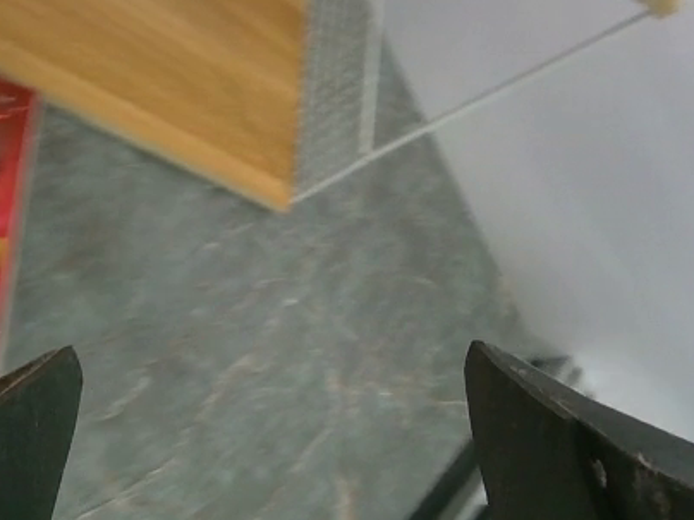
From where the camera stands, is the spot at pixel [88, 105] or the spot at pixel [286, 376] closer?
The spot at pixel [88, 105] is closest.

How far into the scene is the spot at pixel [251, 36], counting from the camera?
Around 45.7cm.

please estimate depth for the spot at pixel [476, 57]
I'd say 58.9cm.

